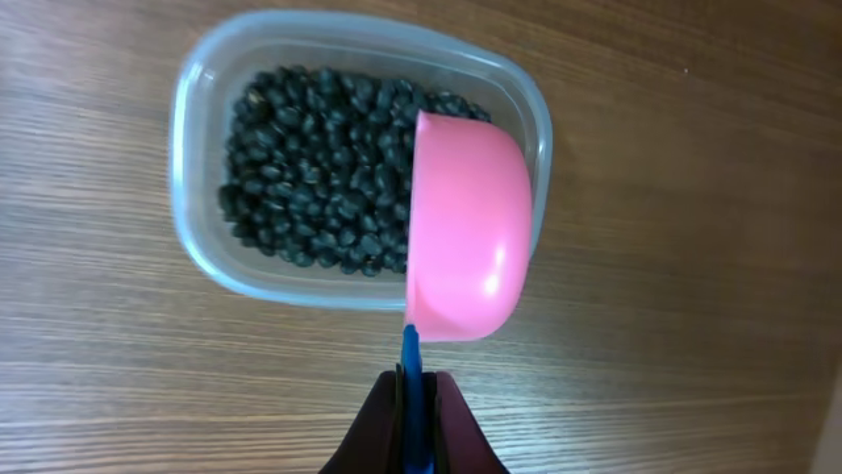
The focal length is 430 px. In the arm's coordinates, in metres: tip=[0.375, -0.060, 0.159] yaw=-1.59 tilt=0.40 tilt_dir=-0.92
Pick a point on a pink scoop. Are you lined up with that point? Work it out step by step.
Pink scoop: at (469, 231)
Going straight down, the gripper lands at: (342, 268)
Error right in the picture ≈ 0.019 m
Error up in the picture ≈ 0.033 m
Picture right, in the arm's axes = (cos(yaw), sin(yaw)) = (cos(-1.59), sin(-1.59)) = (-0.019, -1.000)
Picture up, in the arm's axes = (-sin(yaw), cos(yaw)) = (1.000, -0.019)
Move = error right · picture right + error up · picture up = 0.019 · (-0.019, -1.000) + 0.033 · (1.000, -0.019) = (0.033, -0.020) m
Goal = tip + move = (0.375, -0.060) + (0.033, -0.020) = (0.408, -0.080) m
Length of the move = √(0.033² + (-0.020)²) = 0.039 m
Lined up (within 0.02 m)? 0.039 ≥ 0.02, so no
